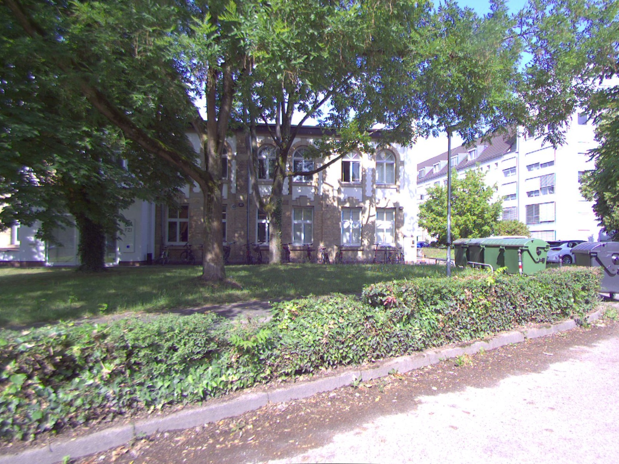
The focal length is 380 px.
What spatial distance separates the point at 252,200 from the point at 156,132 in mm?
14405

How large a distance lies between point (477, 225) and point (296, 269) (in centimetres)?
2810

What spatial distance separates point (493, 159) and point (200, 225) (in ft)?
146

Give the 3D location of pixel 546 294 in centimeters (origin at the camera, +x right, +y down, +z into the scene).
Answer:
(384, 97, 593)

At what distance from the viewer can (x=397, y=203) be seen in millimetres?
23175

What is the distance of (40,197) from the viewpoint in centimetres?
1006

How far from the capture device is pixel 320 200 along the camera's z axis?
22.8 meters

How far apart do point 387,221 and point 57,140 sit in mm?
17871

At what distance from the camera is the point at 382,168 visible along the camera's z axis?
78.2ft

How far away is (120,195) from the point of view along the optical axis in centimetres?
1202

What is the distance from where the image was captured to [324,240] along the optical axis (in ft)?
74.9

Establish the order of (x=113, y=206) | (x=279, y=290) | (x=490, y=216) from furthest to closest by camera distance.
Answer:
(x=490, y=216)
(x=113, y=206)
(x=279, y=290)

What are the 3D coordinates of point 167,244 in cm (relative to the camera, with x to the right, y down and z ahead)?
(-799, 66, 2213)

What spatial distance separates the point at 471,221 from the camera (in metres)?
35.8

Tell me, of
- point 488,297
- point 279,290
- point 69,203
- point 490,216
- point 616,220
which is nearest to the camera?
point 488,297

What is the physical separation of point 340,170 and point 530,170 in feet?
110

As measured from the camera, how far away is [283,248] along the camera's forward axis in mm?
16820

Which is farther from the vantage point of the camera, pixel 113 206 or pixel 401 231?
pixel 401 231

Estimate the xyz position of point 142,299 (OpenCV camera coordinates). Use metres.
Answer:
(-3.23, 1.25, 7.61)

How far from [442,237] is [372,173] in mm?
20817

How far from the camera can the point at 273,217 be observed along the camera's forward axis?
22850 mm

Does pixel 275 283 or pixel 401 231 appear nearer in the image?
pixel 275 283

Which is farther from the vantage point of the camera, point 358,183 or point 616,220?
point 616,220
